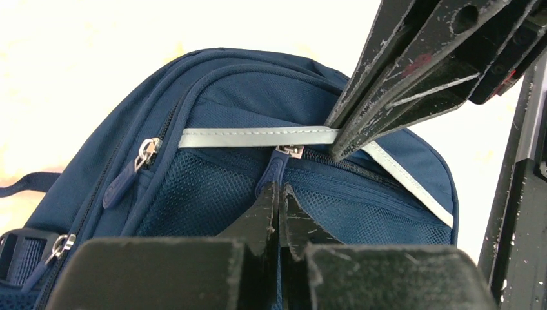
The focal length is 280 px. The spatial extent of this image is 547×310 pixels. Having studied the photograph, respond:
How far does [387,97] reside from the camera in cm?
12.7

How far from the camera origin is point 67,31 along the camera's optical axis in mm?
310

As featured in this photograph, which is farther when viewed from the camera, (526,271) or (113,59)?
(526,271)

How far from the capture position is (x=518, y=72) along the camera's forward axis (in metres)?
0.135

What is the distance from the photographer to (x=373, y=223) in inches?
7.34

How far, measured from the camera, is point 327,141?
146 millimetres

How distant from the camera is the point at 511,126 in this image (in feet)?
1.479

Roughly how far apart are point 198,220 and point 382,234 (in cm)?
12.3

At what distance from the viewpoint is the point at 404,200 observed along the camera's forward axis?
19.6 cm

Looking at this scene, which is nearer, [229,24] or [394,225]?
[394,225]

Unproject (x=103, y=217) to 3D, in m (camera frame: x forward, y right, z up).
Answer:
(0.153, -0.097, -0.034)

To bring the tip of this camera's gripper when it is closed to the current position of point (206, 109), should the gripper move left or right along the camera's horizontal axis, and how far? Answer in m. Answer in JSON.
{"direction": "left", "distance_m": 0.037}

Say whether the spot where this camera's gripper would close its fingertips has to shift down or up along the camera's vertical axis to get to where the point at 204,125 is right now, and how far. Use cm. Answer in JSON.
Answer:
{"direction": "up", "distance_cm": 3.4}

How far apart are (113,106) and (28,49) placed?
0.108m

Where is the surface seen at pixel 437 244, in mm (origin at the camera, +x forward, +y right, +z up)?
(216, 124, -70)

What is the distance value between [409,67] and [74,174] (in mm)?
212

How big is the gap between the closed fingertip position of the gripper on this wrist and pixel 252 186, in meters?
0.015

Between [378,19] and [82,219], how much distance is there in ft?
0.622

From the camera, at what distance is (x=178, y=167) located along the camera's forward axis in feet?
0.451

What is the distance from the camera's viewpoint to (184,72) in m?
0.178

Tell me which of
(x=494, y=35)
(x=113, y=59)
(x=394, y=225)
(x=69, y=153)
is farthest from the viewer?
(x=113, y=59)

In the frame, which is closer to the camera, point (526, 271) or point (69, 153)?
point (69, 153)

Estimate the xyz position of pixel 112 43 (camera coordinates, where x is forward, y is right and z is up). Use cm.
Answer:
(31.9, -19.2, 12.9)

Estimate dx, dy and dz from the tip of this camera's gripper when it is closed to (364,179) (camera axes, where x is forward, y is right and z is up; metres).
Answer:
(0.030, 0.055, 0.004)

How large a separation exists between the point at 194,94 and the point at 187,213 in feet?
0.200

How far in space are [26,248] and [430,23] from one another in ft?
0.816

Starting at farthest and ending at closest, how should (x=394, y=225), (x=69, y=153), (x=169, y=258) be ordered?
(x=69, y=153) → (x=394, y=225) → (x=169, y=258)
